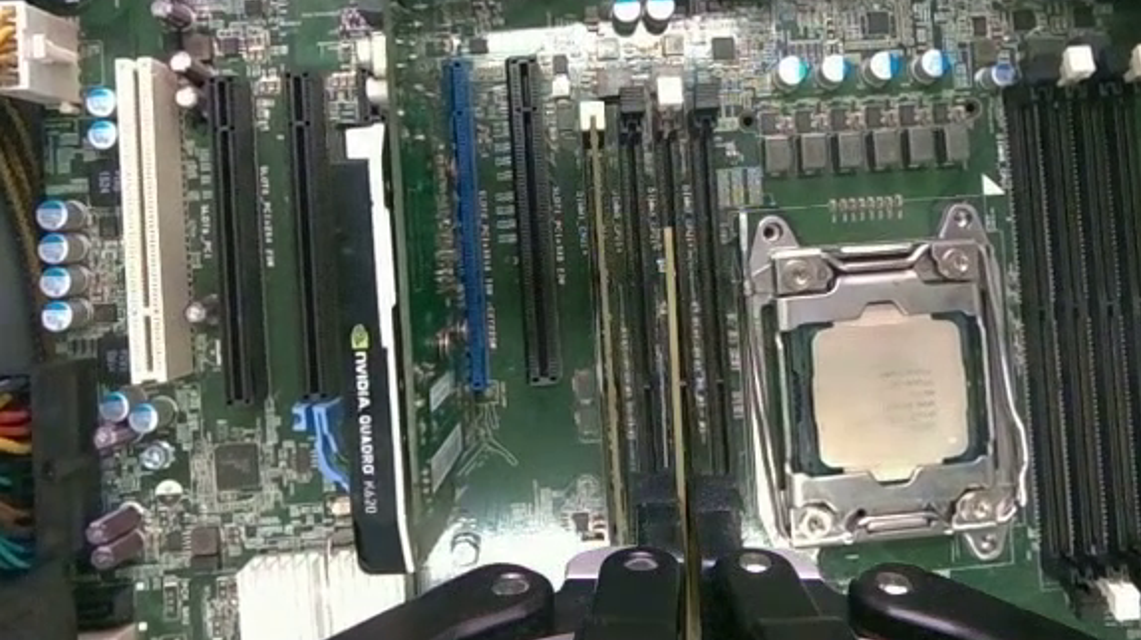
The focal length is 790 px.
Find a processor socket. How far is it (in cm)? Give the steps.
Position in the image: (885, 424)
Opposite edges: (877, 245), (891, 537)
Size in the image = sqrt((891 - 877)**2 + (537 - 245)**2) = 292 px
Real size ~ 8.2 cm
Depth = focal length * real size / size in the image = 790 * 8.2 / 292 = 22.2 cm
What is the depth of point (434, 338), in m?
0.170
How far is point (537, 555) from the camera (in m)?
0.220
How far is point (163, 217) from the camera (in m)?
0.207
